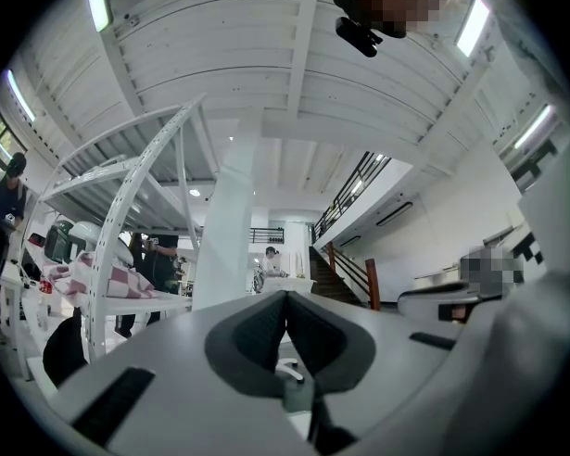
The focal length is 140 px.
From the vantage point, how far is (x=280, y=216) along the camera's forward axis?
664.3 centimetres

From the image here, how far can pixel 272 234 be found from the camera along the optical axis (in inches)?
247.80

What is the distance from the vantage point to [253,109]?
1.23 meters

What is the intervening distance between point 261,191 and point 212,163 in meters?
5.49

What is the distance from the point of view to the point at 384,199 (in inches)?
97.09

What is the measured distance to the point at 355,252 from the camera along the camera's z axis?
5.17 meters

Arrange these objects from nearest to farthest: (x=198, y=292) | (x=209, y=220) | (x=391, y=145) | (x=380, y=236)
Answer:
(x=198, y=292), (x=209, y=220), (x=391, y=145), (x=380, y=236)

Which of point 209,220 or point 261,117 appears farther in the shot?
point 261,117

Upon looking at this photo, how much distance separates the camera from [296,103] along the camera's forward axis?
3.728 ft

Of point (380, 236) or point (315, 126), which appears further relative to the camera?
point (380, 236)

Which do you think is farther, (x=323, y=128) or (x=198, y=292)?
(x=323, y=128)

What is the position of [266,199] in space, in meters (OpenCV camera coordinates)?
(-0.838, -1.282, 6.202)

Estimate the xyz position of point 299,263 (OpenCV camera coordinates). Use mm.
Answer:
(310, 748, 2865)

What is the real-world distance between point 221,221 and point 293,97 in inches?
54.73

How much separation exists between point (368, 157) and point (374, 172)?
21.07 inches

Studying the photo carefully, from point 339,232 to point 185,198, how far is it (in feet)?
13.50

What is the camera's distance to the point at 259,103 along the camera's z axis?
1210 millimetres

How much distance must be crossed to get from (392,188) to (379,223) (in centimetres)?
174.4

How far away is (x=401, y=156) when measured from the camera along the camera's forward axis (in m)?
1.55

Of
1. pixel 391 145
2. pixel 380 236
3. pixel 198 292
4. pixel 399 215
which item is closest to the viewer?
pixel 198 292

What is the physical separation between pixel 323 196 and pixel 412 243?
439.7 cm

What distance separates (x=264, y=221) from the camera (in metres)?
6.46

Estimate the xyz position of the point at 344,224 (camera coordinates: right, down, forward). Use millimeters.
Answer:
(1687, -88, 3802)
